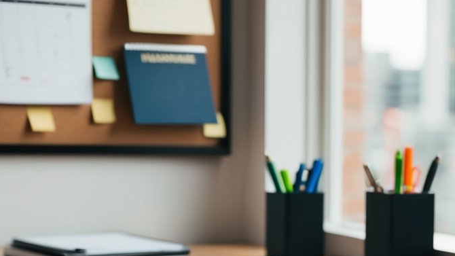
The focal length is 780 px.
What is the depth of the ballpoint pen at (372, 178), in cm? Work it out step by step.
Edge pixels: (363, 164), (382, 193)
Actual size across the view ≈ 5.8 cm
Size in the image = √((382 − 363)² + (193 − 164)²) = 35 px
Depth = focal length × actual size ÷ size in the image = 780 × 5.8 ÷ 35 = 129.3 cm
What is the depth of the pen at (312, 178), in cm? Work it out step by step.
Edge pixels: (319, 158), (309, 193)
Actual size across the view ≈ 6.7 cm
Size in the image = √((319 − 309)² + (193 − 158)²) = 36 px
Depth = focal length × actual size ÷ size in the image = 780 × 6.7 ÷ 36 = 145.2 cm
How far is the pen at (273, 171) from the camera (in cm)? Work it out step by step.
Edge pixels: (265, 155), (280, 193)
Actual size across the view ≈ 7.8 cm
Size in the image = √((280 − 265)² + (193 − 155)²) = 41 px
Depth = focal length × actual size ÷ size in the image = 780 × 7.8 ÷ 41 = 148.4 cm
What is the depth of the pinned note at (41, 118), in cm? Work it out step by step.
Edge pixels: (27, 120), (54, 120)
Actual size across the view ≈ 5.7 cm
Size in the image = 54 − 27 = 27 px
Depth = focal length × actual size ÷ size in the image = 780 × 5.7 ÷ 27 = 164.7 cm
